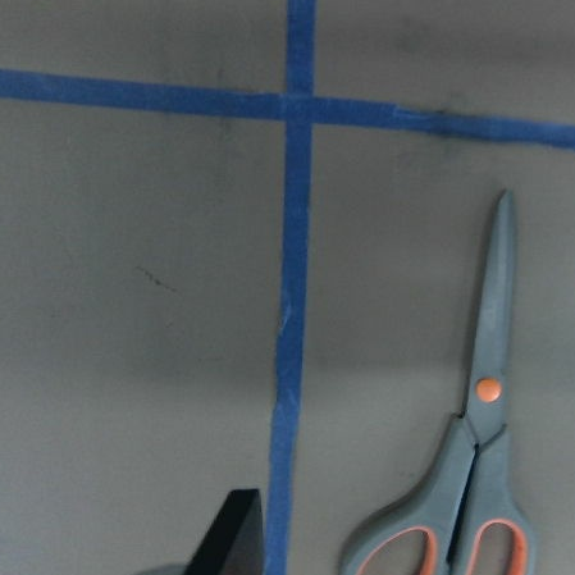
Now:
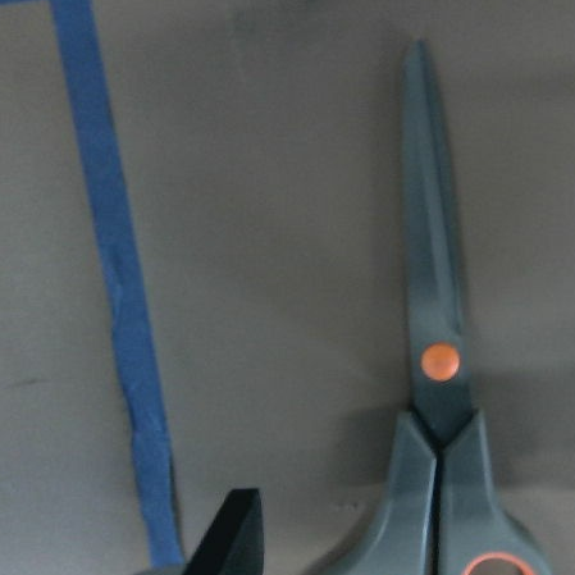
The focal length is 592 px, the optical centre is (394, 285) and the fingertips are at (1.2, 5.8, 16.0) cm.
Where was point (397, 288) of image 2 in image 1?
[468, 338]
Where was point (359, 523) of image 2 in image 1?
[413, 487]
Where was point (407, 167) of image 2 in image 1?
[491, 266]
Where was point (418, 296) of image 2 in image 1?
[481, 345]
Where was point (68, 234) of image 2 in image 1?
[265, 267]
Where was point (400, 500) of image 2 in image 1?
[445, 477]
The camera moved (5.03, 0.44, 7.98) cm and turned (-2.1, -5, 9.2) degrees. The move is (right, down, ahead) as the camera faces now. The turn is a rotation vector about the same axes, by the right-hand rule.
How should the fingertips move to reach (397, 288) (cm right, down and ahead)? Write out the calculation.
Same point in image 1: (468, 338)
Lens distortion: small
Without the rotation = (468, 338) rotated by (2.1, 5, -9.2) degrees = (527, 300)
Parallax in x = 527 − 397 = 130 px
Pixels from centre = 527 − 394 = 133 px
Depth = (focal length × move right − pixels from centre × move ahead) / parallax = (592 × 5.03 − 133 × 7.98) / 130 = (2977.76 − 1061.34) / 130 = 1916.42 / 130 = 14.7 cm
Right of the camera = (x − centre x) × depth / focal length = (397 − 394) × 14.7 / 592 = 0.1 cm
Down from the camera = (y − centre y) × depth / focal length = (288 − 285) × 14.7 / 592 = 0.1 cm
From the fingertips = (right, down, depth) − fingertips = (0.1, 0.1, 14.7) − (1.2, 5.8, 16.0) = (-1.1, -5.7, -1.3) cm
Between the fingers? no
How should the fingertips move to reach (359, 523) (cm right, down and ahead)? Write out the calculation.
Same point in image 1: (413, 487)
Lens distortion: small
Without the rotation = (413, 487) rotated by (2.1, 5, -9.2) degrees = (495, 455)
Parallax in x = 495 − 359 = 136 px
Pixels from centre = 495 − 394 = 101 px
Depth = (focal length × move right − pixels from centre × move ahead) / parallax = (592 × 5.03 − 101 × 7.98) / 136 = (2977.76 − 805.98) / 136 = 2171.78 / 136 = 16.0 cm
Right of the camera = (x − centre x) × depth / focal length = (359 − 394) × 16.0 / 592 = -0.9 cm
Down from the camera = (y − centre y) × depth / focal length = (523 − 285) × 16.0 / 592 = 6.4 cm
From the fingertips = (right, down, depth) − fingertips = (-0.9, 6.4, 16.0) − (1.2, 5.8, 16.0) = (-2.1, 0.6, 0.0) cm
Between the fingers? maybe
